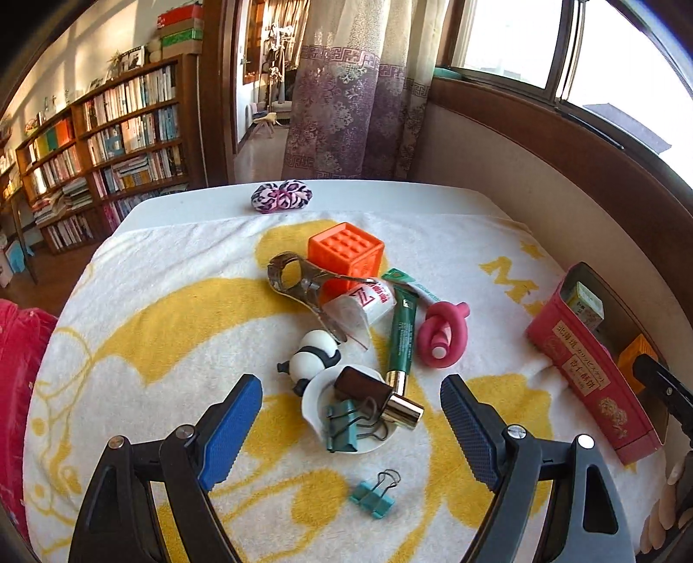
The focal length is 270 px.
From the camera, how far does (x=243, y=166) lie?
2.249 meters

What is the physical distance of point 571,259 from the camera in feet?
1.244

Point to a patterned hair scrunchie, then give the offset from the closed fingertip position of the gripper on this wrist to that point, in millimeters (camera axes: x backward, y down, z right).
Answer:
(282, 197), offset (-232, -193, -101)

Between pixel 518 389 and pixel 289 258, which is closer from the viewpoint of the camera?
pixel 518 389

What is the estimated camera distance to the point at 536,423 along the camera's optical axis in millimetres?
182

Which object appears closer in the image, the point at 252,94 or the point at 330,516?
the point at 330,516

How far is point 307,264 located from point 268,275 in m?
0.052

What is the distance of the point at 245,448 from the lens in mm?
156

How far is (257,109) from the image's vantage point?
278.9 centimetres

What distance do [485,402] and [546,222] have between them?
449 mm

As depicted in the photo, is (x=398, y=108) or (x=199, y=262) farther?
(x=398, y=108)

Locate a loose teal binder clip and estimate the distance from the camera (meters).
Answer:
[372,497], 0.137 meters

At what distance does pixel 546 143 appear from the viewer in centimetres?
35.8

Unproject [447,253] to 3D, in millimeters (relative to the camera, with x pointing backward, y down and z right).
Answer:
(-342, -69, 131)

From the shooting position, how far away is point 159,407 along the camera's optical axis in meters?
0.163

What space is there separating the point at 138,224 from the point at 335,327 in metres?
0.403

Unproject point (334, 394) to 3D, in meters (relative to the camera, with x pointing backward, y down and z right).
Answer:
(-0.173, 0.060, -0.011)

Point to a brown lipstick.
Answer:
(372,392)

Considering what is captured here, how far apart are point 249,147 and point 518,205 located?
3080mm

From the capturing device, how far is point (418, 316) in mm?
259
